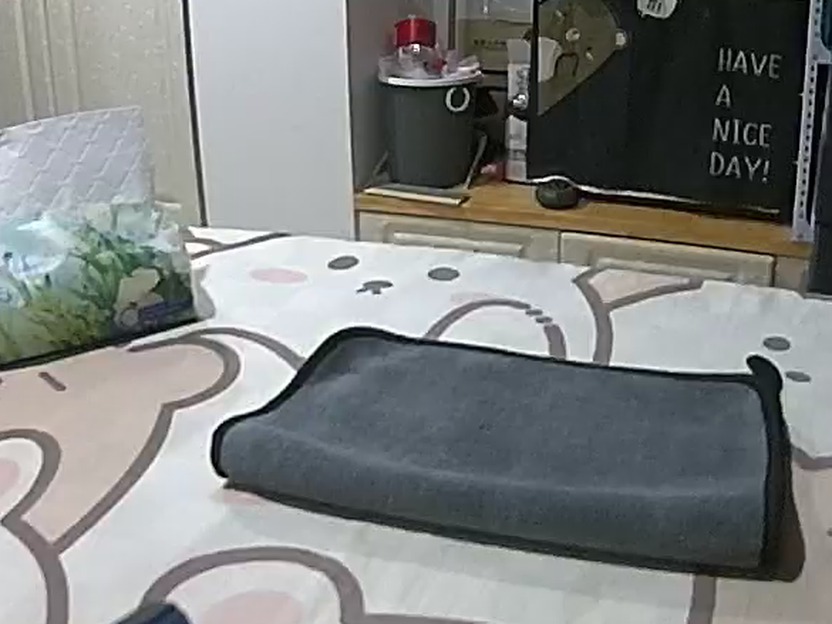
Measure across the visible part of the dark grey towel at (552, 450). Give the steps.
Real size ≈ 30.5 cm
Edge pixels: (222, 425), (787, 468)
Size in the image = √((787 - 222)² + (468 - 425)²) = 567 px
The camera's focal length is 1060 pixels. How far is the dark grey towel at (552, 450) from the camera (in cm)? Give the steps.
Depth = focal length · real size / size in the image = 1060 · 30.5 / 567 = 57.0 cm
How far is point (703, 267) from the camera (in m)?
2.325
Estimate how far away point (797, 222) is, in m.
2.273
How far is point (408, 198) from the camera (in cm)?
248.0
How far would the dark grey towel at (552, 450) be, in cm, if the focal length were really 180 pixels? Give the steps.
Depth = focal length · real size / size in the image = 180 · 30.5 / 567 = 9.7 cm
